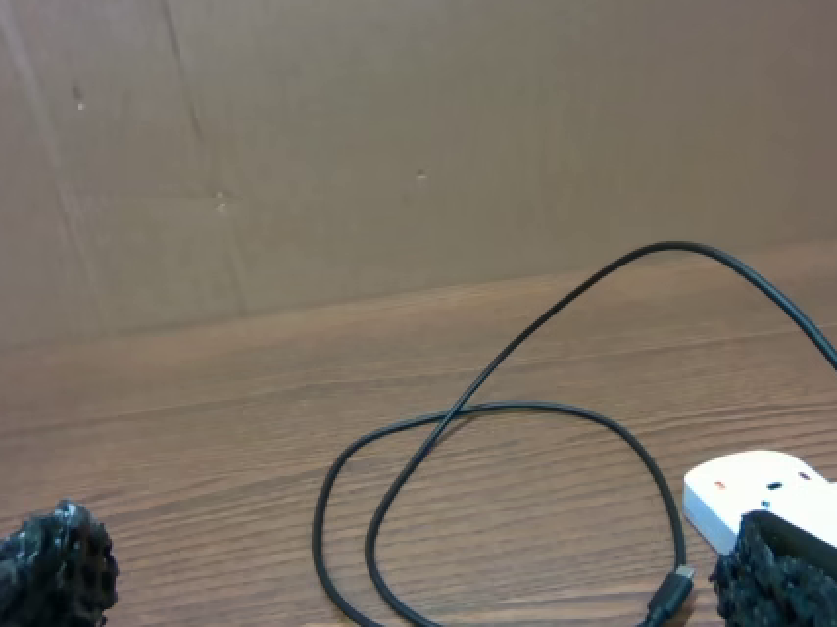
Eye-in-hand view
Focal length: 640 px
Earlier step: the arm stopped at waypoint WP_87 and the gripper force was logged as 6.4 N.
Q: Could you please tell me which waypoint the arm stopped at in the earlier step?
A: The arm stopped at waypoint WP_87.
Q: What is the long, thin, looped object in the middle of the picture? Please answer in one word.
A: Cable
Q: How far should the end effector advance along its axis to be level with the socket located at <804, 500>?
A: About 134mm.
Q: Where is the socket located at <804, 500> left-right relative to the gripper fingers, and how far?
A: Probably 156mm right.
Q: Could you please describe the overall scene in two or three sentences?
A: A black cable lies in a loose loop on a brown wood-grain surface, with a plain brownish panel behind it. A white object with socket-like slots sits at the right, partly out of view. Dark, shiny, textured gripper tips show at the lower left and lower right corners.
